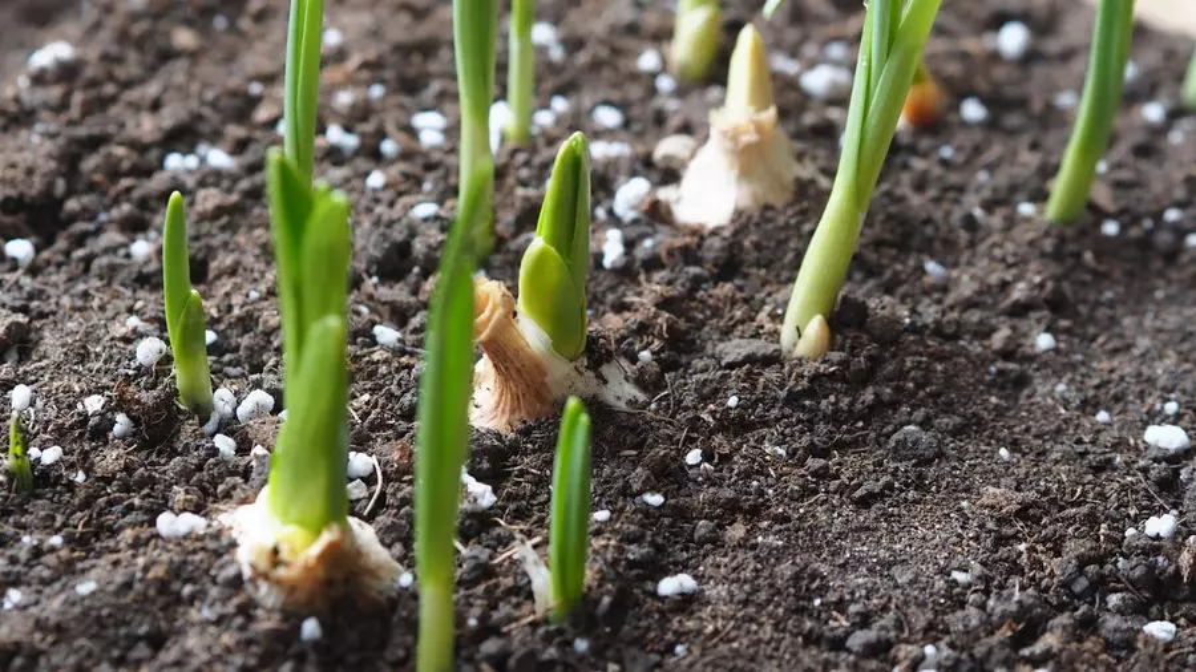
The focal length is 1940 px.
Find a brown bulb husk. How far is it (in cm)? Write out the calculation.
Location: (311, 565)
Edges: (237, 547), (396, 579)
Size in pixels = √((396 - 237)² + (579 - 547)²) = 162 px
Actual size ≈ 2.6 cm
Depth = focal length · actual size / size in pixels = 1940 · 2.6 / 162 = 31.1 cm
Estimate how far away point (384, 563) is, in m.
0.32
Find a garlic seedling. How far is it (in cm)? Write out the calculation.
Location: (316, 421)
Edges: (277, 150), (308, 608)
Size in pixels = √((308 - 277)² + (608 - 150)²) = 459 px
Actual size ≈ 7.1 cm
Depth = focal length · actual size / size in pixels = 1940 · 7.1 / 459 = 30.0 cm
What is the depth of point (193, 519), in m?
0.33
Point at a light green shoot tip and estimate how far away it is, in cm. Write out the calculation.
Location: (560, 252)
Edges: (554, 348), (576, 133)
Size in pixels = √((576 - 554)² + (348 - 133)²) = 216 px
Actual size ≈ 3.8 cm
Depth = focal length · actual size / size in pixels = 1940 · 3.8 / 216 = 34.1 cm
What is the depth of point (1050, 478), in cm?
37.0
